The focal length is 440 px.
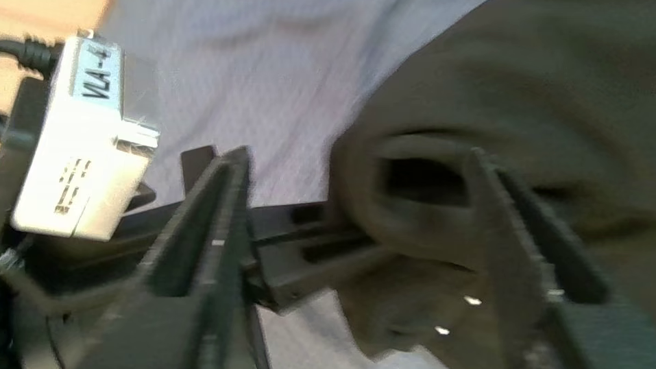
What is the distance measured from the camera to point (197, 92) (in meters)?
0.329

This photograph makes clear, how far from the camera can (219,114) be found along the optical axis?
31.8 centimetres

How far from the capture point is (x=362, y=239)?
179 millimetres

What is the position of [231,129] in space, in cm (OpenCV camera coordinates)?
(-6.8, -3.9, 31.1)

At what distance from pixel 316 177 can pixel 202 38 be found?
14.4cm

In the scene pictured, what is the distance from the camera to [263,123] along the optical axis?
29.7 cm

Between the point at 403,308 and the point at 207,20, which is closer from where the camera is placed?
the point at 403,308

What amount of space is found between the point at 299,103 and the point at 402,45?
0.075m

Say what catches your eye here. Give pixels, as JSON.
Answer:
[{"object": "shirt", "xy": [568, 86]}]

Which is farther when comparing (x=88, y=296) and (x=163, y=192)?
(x=163, y=192)

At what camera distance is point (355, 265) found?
0.583 ft

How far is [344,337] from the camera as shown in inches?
10.90

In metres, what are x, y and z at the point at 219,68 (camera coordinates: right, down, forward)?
(-0.079, -0.085, 0.318)

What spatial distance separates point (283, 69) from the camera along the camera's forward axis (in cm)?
28.9

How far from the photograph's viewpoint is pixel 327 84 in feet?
0.897

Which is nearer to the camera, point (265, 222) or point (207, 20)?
point (265, 222)

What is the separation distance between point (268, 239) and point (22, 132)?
0.086 m

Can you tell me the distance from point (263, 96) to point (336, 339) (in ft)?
0.539
